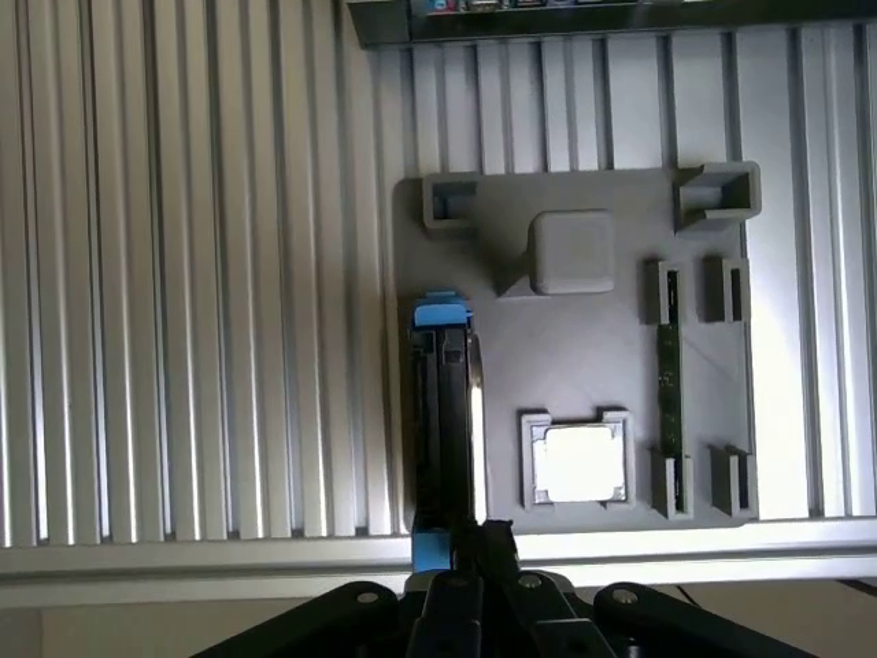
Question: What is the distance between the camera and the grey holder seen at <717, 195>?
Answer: Maybe 30.6 centimetres.

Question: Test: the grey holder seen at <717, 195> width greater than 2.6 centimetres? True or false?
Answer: True

